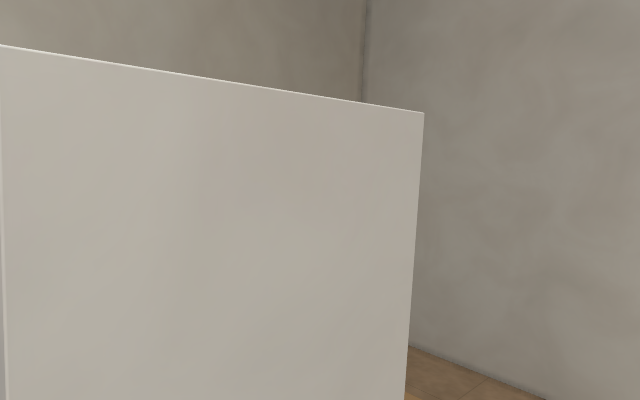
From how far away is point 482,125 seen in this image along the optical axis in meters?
2.415

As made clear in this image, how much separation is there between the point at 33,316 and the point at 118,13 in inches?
74.68

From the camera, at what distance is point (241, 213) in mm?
388

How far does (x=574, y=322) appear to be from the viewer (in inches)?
84.46

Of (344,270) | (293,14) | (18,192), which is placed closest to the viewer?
(18,192)

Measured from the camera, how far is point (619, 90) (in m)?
1.977

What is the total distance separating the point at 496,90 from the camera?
235.4cm

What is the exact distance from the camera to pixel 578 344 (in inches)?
84.15

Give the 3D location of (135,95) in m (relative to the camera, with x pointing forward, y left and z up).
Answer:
(0.314, 0.126, 0.071)

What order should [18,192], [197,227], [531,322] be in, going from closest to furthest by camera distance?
1. [18,192]
2. [197,227]
3. [531,322]

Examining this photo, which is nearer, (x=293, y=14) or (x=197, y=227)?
(x=197, y=227)

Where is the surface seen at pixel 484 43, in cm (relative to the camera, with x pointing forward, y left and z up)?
(238.7, -85.3, 81.2)

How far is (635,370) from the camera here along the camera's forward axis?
6.506 feet

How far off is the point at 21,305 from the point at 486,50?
249.1cm

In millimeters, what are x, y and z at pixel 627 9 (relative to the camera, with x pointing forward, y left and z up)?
(1943, -1298, 804)

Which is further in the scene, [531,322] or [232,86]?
[531,322]

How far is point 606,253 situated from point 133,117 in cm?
223.9

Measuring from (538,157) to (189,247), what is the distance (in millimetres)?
2210

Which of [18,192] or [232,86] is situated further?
[232,86]

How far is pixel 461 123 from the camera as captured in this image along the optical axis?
249.8cm

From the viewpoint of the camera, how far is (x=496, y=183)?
2.376 metres

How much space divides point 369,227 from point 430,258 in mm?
2259

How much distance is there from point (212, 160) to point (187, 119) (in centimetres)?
3.7
